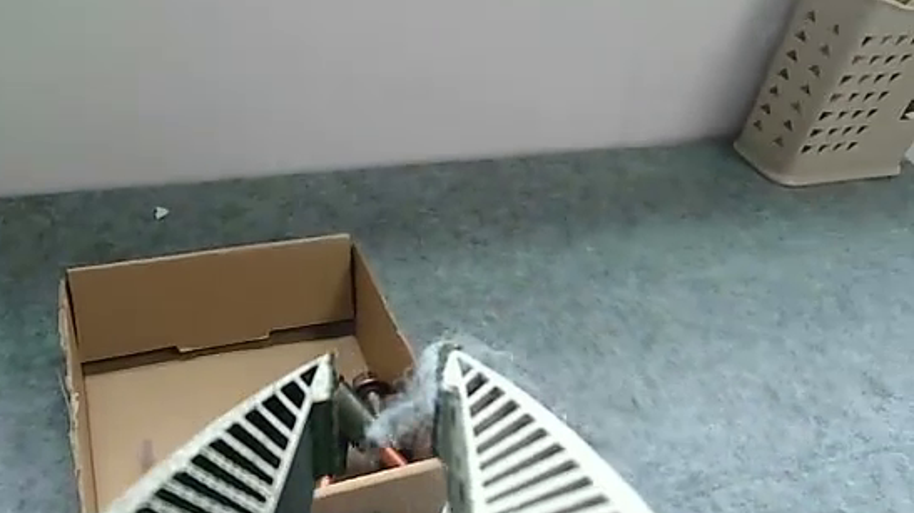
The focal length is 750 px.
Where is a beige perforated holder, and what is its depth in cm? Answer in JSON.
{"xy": [846, 76], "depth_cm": 56.4}
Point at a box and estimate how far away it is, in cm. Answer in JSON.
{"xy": [204, 291], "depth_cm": 39.7}
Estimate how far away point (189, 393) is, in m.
0.388
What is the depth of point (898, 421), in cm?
44.2
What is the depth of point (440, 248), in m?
0.509
